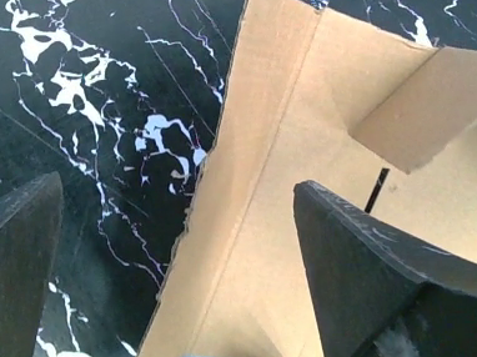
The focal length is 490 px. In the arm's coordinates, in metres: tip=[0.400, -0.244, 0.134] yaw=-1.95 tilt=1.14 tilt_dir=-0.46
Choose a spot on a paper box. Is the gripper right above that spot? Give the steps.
Paper box: at (339, 104)
Where the gripper would land: (141, 221)
Gap right in the picture: about 0.078 m
Gap up in the picture: about 0.047 m
Picture right, in the arm's axes = (cos(yaw), sin(yaw)) = (cos(-1.95), sin(-1.95)) = (-0.370, -0.929)
Picture up, in the arm's axes = (-sin(yaw), cos(yaw)) = (0.929, -0.370)
Move = gap right * picture right + gap up * picture up = 0.078 * (-0.370, -0.929) + 0.047 * (0.929, -0.370) = (0.015, -0.090) m
Goal = tip + move = (0.400, -0.244) + (0.015, -0.090) = (0.415, -0.334) m
Distance to move = sqrt(0.015^2 + (-0.090)^2) = 0.091 m
Lined up (within 0.02 m)? 0.091 >= 0.02, so no
